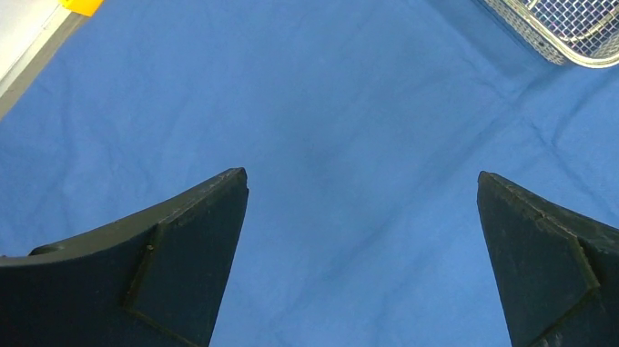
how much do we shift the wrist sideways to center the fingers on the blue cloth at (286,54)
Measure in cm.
7.2 cm left

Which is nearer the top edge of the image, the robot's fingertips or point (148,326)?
the robot's fingertips

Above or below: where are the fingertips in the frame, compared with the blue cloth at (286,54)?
below

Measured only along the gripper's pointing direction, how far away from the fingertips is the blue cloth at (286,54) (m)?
0.205 m

